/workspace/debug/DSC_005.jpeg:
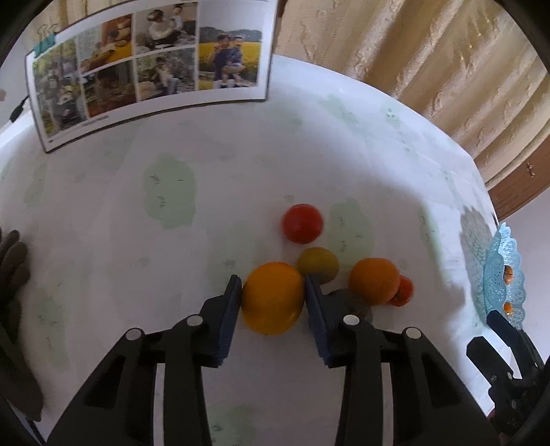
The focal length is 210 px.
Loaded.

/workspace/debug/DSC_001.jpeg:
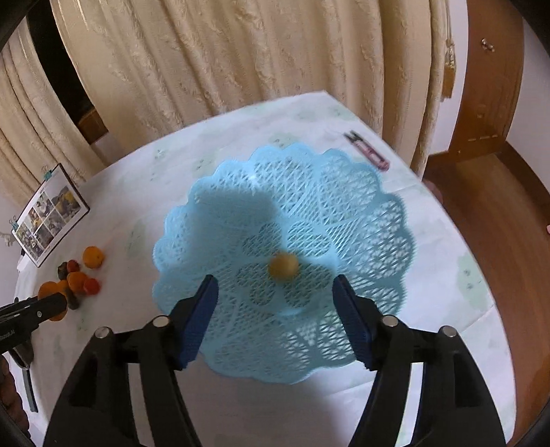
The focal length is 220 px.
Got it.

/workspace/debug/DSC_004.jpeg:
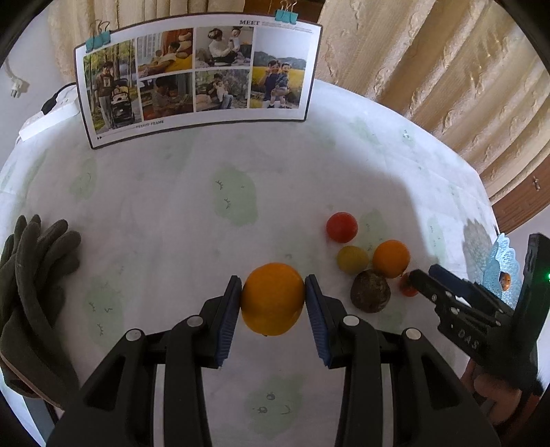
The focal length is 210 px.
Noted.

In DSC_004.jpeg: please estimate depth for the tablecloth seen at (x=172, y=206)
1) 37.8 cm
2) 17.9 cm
2
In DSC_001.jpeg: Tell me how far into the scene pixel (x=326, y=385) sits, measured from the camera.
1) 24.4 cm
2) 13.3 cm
2
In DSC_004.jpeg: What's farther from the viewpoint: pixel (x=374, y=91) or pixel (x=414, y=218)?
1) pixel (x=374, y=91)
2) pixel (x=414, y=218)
1
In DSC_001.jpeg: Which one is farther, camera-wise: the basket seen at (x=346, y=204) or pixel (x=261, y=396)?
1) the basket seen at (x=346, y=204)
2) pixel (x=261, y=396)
1
